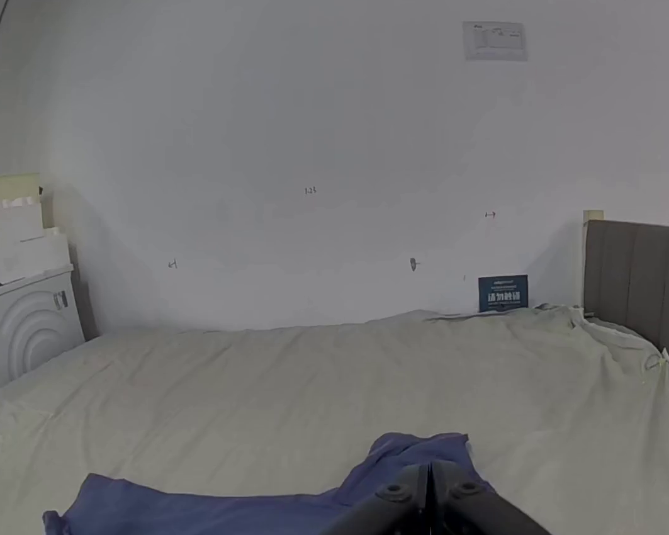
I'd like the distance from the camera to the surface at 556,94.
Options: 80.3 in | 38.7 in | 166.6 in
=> 38.7 in
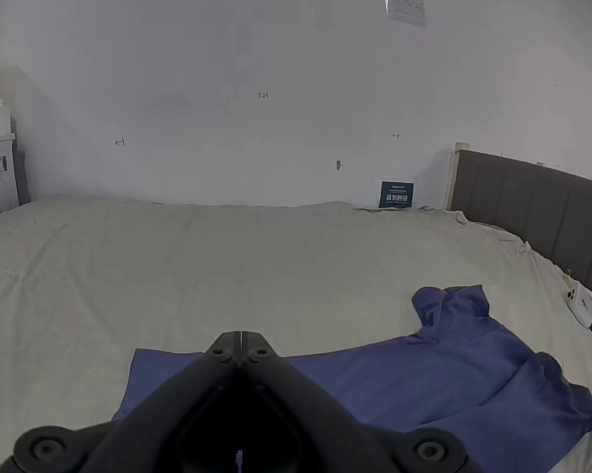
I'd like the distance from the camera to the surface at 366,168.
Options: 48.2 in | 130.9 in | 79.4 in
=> 48.2 in
